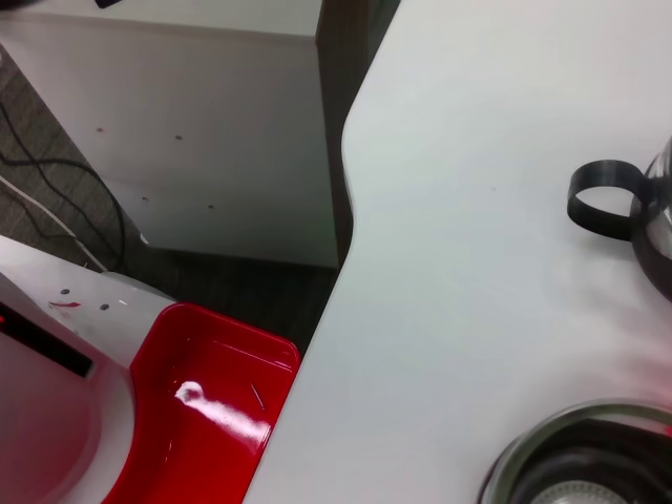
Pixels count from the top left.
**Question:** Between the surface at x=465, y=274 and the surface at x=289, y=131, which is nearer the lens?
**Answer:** Should be the surface at x=465, y=274.

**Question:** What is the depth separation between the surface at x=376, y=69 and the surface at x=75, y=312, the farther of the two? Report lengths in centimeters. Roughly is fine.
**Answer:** Around 49cm, I think.

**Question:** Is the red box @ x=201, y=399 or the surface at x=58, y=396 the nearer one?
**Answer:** The surface at x=58, y=396, it seems.

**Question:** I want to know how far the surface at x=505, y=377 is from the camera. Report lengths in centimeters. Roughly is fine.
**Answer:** 22cm, roughly.

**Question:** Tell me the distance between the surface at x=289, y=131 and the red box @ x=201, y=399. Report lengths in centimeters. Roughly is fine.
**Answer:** approx 32cm

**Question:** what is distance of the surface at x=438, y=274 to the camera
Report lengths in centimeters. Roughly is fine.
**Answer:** 24cm, roughly.

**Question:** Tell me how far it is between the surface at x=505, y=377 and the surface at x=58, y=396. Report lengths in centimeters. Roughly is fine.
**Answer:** Approximately 45cm.

